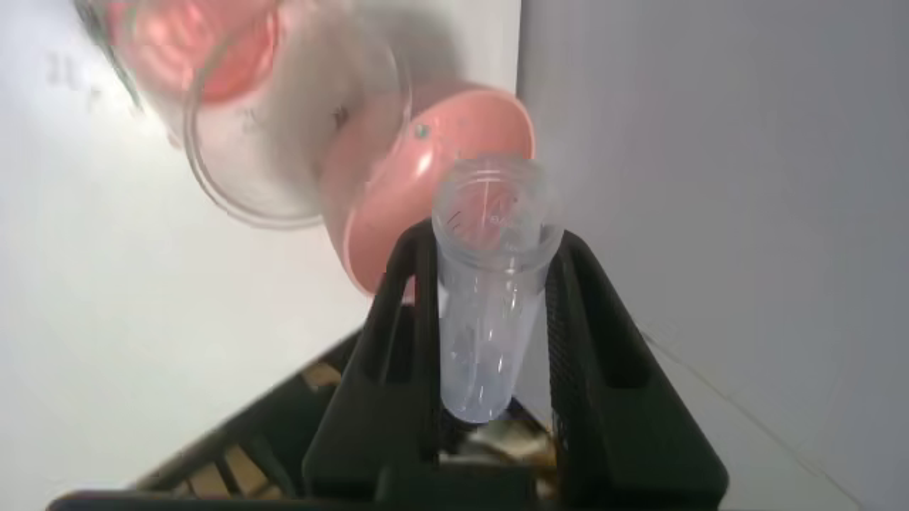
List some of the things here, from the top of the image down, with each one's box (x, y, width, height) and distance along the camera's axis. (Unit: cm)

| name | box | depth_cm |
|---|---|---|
| clear glass cup | [183, 0, 227, 229] | 24.8 |
| pink cup | [320, 81, 215, 213] | 33.0 |

